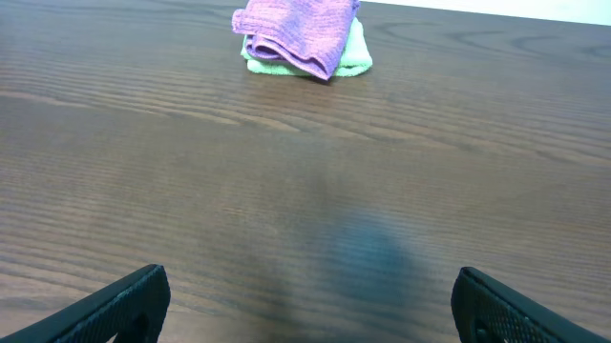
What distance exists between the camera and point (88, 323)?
6.3cm

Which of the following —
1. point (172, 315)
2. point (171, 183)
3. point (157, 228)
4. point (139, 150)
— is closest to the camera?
point (172, 315)

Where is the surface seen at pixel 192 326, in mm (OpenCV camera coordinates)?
(-72, 97, 193)

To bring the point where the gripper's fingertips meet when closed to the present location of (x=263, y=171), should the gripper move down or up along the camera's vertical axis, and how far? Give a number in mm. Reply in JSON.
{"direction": "up", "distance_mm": 35}

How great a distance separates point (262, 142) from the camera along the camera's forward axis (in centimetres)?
29.9

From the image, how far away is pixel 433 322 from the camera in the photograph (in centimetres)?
20.1

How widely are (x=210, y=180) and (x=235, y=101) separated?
0.364ft

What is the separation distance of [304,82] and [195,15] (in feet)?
0.763

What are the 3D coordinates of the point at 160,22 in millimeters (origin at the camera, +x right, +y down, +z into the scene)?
(-214, -218, 446)

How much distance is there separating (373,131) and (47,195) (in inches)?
11.53

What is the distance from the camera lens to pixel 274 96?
34.6 cm

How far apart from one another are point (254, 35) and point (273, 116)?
92 mm

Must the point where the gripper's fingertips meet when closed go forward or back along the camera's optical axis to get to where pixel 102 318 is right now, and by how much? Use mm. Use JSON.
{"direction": "back", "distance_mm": 28}

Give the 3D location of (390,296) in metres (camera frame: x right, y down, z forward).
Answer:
(0.056, 0.085, 0.210)

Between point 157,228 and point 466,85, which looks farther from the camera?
point 466,85

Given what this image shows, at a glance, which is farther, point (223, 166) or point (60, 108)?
point (60, 108)

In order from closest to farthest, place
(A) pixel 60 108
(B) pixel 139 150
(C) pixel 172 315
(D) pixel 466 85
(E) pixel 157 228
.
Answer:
(C) pixel 172 315 < (E) pixel 157 228 < (B) pixel 139 150 < (A) pixel 60 108 < (D) pixel 466 85

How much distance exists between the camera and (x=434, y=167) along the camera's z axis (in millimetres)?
289

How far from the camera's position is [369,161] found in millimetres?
290

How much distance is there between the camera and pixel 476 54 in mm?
431

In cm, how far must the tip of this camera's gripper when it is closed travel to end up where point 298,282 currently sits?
12.6

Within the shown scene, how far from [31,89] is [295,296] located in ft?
1.199

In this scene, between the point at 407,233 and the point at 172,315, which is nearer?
the point at 172,315

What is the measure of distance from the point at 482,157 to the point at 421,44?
0.221 m

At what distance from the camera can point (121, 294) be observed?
7.3cm

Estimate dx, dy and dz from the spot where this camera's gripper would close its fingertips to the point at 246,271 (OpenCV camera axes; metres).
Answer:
(-0.042, 0.036, 0.122)

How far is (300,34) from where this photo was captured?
0.350 metres
